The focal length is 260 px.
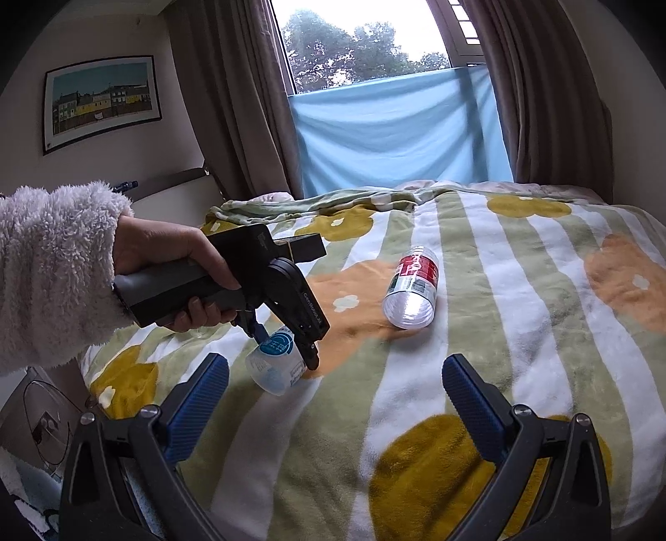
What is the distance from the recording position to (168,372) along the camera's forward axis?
1.052ft

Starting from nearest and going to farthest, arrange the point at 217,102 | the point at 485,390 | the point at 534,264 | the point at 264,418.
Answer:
the point at 485,390 < the point at 264,418 < the point at 534,264 < the point at 217,102

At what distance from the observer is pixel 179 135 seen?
3.551 ft

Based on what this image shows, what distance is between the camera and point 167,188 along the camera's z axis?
3.421 feet

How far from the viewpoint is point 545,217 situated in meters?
0.427

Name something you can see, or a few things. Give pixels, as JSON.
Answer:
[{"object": "fluffy white sleeve", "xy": [54, 271]}]

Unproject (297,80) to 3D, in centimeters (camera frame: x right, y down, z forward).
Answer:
(-19.7, -108.8, 104.7)

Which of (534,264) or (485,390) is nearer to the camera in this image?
(485,390)

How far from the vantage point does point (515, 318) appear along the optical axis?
0.862 feet

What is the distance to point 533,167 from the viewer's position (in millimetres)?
746

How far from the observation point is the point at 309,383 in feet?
0.901

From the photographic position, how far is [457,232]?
0.501 metres

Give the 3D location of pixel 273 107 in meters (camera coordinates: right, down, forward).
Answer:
(-0.293, -0.844, 0.999)

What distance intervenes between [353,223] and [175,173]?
3.488ft

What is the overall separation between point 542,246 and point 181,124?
1.697m

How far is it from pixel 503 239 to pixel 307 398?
454mm

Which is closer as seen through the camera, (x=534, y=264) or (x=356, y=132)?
(x=534, y=264)

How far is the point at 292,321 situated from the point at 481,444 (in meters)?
0.190
